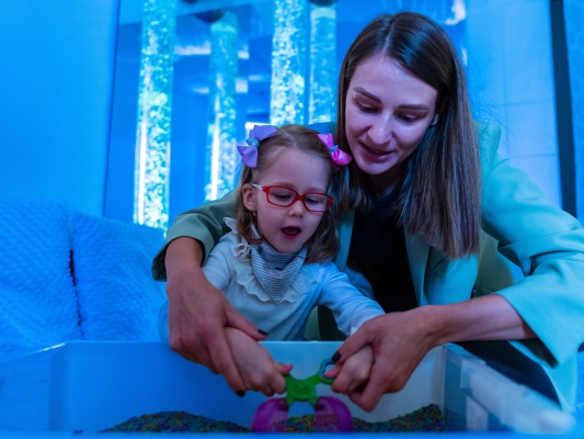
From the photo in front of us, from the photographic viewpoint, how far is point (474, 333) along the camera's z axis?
73 cm

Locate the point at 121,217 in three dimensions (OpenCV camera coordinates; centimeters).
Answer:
(-75, -1, 246)

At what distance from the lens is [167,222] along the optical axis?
257cm

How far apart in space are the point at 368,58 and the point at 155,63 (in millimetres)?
1775

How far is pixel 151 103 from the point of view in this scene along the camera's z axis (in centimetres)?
255

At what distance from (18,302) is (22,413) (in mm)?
637

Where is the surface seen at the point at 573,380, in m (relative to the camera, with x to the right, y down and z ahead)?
(0.50, 0.28, 0.96)

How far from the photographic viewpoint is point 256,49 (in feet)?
9.21

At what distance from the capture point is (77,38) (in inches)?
72.8

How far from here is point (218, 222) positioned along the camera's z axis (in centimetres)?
119

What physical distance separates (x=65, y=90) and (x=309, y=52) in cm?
134

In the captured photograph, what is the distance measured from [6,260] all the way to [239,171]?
0.55 meters

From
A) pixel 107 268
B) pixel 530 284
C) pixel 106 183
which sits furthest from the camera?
pixel 106 183

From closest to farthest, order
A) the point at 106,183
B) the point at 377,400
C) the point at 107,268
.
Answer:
the point at 377,400 < the point at 107,268 < the point at 106,183

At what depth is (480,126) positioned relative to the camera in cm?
111

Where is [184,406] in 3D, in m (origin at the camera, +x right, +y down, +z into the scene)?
(-0.16, 0.28, 0.82)

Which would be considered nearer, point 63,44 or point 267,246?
point 267,246

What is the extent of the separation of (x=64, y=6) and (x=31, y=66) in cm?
30

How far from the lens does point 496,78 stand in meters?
2.89

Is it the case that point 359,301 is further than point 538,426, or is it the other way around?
point 359,301

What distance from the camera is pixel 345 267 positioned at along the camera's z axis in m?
1.18

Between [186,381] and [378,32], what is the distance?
0.71 meters
